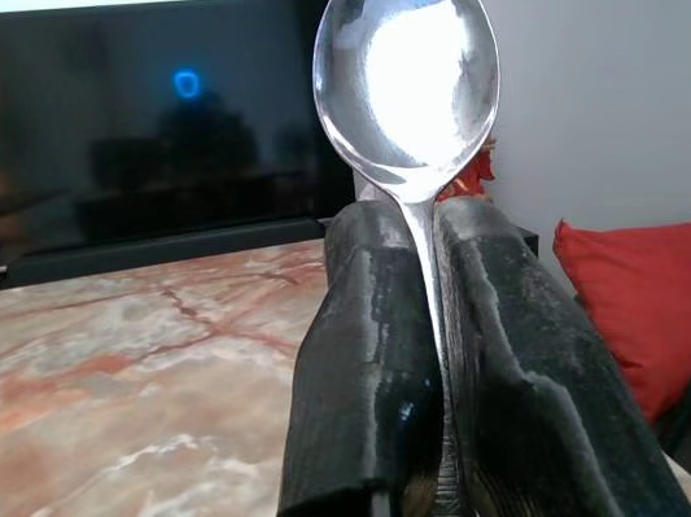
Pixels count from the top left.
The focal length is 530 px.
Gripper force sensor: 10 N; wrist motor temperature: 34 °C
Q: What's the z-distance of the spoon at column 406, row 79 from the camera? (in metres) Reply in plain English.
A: It's 0.109 m away.
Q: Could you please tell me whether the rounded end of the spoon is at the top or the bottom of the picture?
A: At the top.
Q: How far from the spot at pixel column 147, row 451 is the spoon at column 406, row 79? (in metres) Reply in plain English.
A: Roughly 0.385 m in a straight line.
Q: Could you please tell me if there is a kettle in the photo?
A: No, there is no kettle in the photo.
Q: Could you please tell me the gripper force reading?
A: 10 N
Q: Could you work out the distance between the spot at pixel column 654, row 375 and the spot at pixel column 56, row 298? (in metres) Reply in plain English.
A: Best guess: 0.942 m.
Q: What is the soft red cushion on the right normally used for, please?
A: It is normally used for comfort or support when sitting or leaning back.
